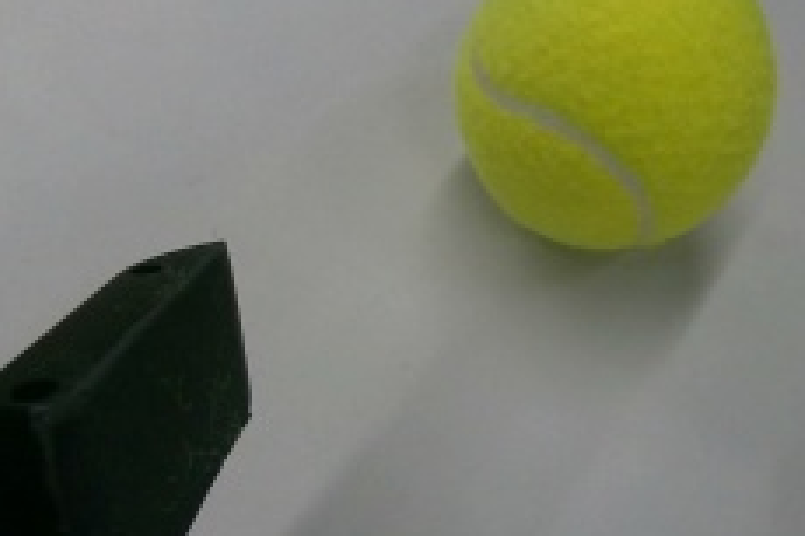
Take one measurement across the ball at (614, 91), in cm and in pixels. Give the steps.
Actual span ≈ 6.3 cm
Opposite edges: (456, 91), (775, 91)
Span in pixels = 775 - 456 = 319 px
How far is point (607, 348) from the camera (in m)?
0.170
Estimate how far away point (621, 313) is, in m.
0.176
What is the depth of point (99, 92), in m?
0.180
